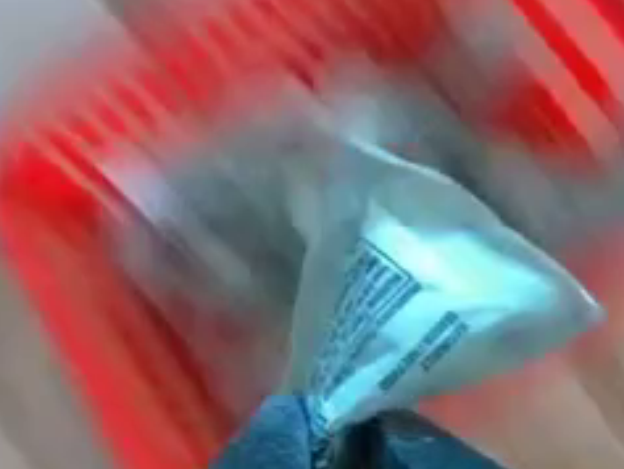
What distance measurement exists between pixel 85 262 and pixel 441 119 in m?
0.103

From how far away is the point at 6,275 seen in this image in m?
0.256

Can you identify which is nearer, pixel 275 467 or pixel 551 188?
pixel 275 467

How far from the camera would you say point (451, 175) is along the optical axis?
230mm

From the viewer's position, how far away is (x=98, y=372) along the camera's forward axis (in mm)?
190

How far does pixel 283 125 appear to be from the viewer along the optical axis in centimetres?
23.6

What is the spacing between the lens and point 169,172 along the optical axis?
230 millimetres

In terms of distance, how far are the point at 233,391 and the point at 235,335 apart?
0.050 feet

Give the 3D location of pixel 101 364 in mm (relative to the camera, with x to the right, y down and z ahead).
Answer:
(-49, 30, 193)

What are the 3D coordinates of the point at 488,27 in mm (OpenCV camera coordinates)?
(46, -55, 234)

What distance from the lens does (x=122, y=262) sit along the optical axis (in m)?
0.242

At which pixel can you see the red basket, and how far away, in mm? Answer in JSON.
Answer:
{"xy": [198, 162], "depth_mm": 232}

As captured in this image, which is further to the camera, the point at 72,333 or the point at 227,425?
the point at 227,425

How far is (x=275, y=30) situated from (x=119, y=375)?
97mm

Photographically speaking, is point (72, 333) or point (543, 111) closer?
point (72, 333)

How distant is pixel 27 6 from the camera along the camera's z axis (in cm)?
27.7

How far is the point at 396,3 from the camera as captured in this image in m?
0.242

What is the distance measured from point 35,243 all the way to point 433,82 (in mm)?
115
